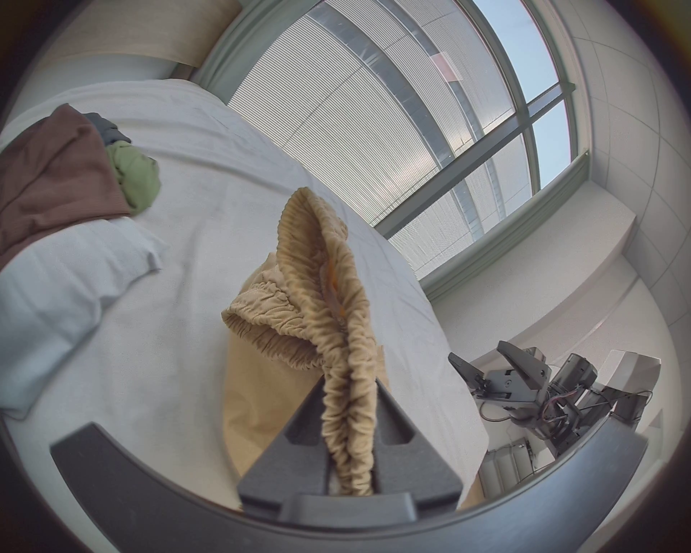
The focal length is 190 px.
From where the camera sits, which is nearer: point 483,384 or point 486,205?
point 483,384

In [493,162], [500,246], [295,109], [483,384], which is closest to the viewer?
[483,384]

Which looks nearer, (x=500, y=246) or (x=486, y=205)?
(x=486, y=205)

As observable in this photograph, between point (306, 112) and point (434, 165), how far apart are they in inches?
36.66

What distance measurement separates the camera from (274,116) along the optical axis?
0.781m

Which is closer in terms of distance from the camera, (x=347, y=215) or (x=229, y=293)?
(x=229, y=293)

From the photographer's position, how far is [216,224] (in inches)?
10.23

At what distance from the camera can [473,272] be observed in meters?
1.698

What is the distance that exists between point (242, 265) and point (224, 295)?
2.49 inches

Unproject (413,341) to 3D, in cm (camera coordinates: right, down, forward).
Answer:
(22.9, 21.4, 59.0)

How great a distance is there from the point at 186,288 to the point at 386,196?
52.81 inches

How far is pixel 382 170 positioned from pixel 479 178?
82.3 cm

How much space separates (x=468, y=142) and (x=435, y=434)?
1710 mm

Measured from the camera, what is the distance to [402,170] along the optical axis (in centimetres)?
115.1

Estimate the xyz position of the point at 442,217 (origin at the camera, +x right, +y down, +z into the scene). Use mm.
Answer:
(801, -490, 1397)

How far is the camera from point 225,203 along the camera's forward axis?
0.298 m

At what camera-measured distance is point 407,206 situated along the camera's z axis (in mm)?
1333

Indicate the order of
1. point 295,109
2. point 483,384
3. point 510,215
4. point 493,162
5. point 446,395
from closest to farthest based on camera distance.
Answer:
point 483,384
point 446,395
point 295,109
point 493,162
point 510,215

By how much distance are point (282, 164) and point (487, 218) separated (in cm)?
179.2

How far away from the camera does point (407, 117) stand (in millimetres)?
904

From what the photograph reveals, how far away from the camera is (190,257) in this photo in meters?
0.199

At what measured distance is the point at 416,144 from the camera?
1036mm

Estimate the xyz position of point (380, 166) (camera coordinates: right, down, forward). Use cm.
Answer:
(23.2, -73.3, 111.0)
